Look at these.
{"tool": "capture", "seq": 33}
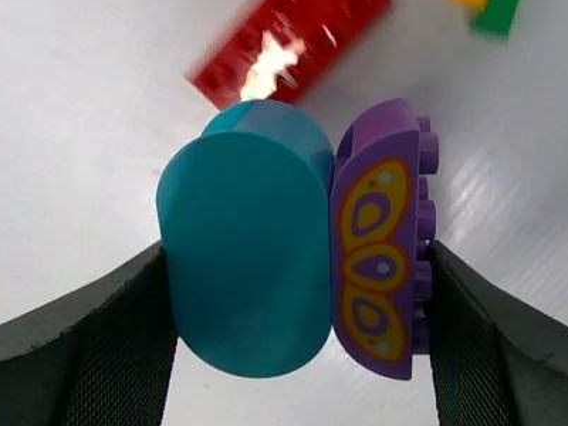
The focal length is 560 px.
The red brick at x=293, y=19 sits 6.7 inches from the camera.
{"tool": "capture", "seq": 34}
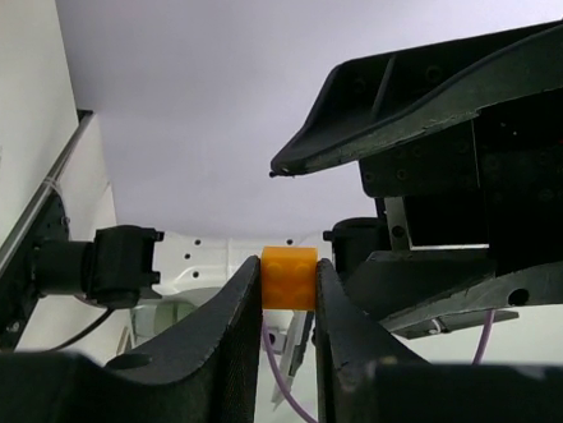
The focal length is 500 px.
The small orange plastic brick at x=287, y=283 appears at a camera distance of 5.3 inches.
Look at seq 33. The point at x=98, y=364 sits 3.8 inches from the camera.
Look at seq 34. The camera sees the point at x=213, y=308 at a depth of 4.1 inches.
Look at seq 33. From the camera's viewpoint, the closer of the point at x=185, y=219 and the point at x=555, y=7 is the point at x=185, y=219.
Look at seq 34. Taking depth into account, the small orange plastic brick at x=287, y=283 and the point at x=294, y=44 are 25.1 inches apart.
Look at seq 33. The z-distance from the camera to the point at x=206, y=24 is 7.6 inches.
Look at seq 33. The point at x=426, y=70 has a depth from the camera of 7.3 inches.
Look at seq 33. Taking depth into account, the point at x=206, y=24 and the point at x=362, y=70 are 2.2 inches apart.
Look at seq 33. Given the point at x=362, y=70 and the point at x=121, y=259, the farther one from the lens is the point at x=121, y=259.
